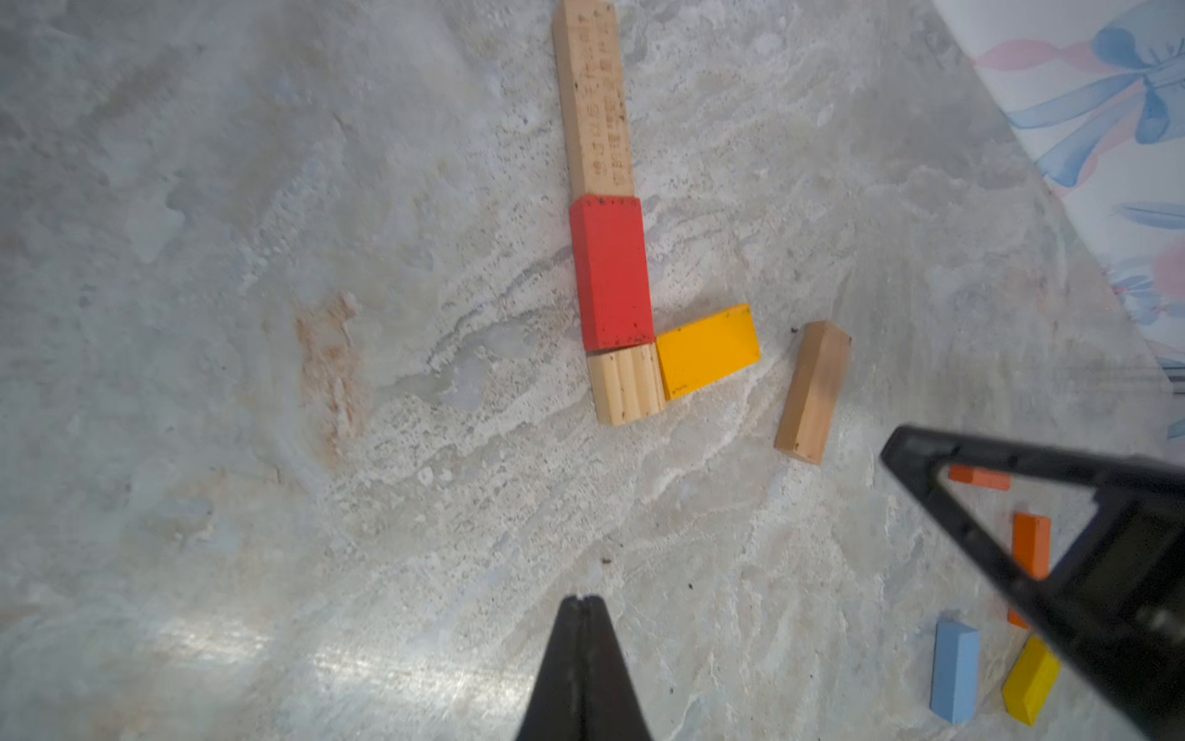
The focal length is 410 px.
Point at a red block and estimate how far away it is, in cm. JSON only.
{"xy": [607, 220], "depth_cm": 17.6}
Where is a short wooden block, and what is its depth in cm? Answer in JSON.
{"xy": [821, 368], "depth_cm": 23.9}
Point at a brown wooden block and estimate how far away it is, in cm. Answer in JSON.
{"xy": [627, 379], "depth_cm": 18.2}
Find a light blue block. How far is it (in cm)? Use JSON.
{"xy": [956, 641], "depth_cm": 30.4}
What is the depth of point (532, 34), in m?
0.18
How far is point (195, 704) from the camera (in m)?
0.13
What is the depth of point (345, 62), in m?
0.15
